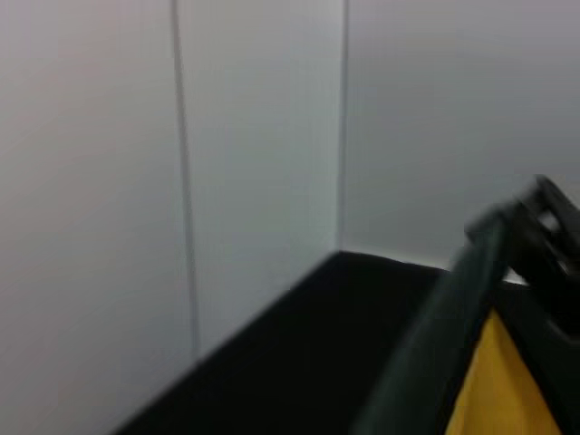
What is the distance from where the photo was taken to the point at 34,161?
41.6 cm

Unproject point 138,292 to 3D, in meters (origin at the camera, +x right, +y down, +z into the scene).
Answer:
(-0.145, 0.072, 0.551)

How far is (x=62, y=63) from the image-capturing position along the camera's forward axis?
41.9cm

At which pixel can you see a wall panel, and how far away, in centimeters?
[255, 136], 68.4 centimeters

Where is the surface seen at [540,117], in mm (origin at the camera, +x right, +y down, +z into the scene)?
(353, -141, 767)

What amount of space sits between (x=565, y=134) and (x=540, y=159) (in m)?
0.046

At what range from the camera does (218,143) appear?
61.9 centimetres

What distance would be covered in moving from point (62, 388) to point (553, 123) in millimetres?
687

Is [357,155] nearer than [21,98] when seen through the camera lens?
No

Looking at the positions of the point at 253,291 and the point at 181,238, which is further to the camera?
the point at 253,291

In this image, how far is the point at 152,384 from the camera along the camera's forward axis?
0.604 m

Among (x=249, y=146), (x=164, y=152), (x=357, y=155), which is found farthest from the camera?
(x=357, y=155)

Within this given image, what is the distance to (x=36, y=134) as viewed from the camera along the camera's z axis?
41.2 centimetres

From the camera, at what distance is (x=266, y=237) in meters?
0.761

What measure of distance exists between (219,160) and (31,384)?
0.296 m

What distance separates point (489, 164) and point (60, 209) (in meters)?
0.610

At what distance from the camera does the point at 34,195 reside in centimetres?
42.3

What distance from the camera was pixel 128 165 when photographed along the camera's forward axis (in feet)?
1.645
